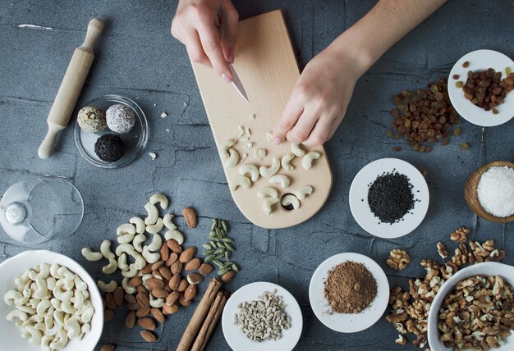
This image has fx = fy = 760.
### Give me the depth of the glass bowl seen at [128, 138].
About 98.7cm

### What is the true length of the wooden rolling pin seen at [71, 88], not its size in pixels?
About 19.2cm

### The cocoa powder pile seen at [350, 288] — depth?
About 94.4cm

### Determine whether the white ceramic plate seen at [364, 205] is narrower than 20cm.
Yes

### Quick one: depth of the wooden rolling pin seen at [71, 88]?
About 96.7cm

